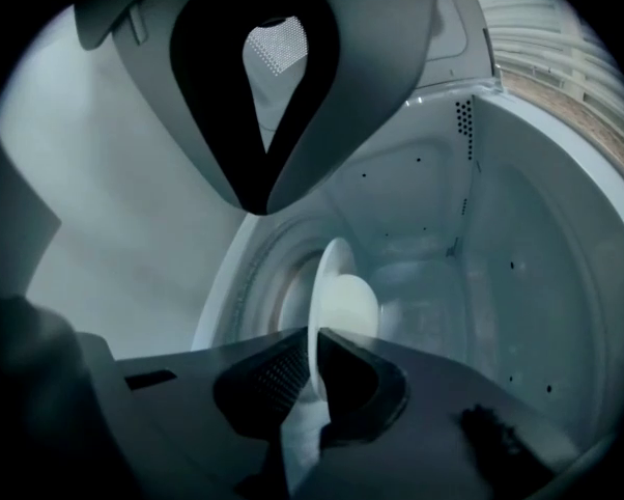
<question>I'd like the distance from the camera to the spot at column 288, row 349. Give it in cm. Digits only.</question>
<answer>7.4</answer>
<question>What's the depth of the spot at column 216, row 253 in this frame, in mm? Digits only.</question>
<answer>113</answer>
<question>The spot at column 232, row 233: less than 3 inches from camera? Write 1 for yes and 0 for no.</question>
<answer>0</answer>
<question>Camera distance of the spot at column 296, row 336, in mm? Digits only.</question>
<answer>86</answer>
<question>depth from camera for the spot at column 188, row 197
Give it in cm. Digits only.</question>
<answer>9.8</answer>
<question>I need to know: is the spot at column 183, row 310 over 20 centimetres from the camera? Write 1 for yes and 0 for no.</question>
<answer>0</answer>
